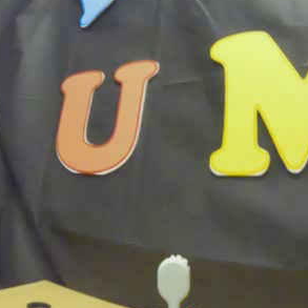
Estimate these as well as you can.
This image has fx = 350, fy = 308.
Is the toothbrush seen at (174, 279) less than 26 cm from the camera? Yes
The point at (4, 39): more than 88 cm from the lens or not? Yes
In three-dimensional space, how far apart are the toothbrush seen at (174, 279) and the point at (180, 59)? 71.2 cm
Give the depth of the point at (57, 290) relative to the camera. 83.5 cm
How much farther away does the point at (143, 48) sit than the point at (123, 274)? 12.8 cm
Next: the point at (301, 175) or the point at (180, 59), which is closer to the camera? The point at (301, 175)
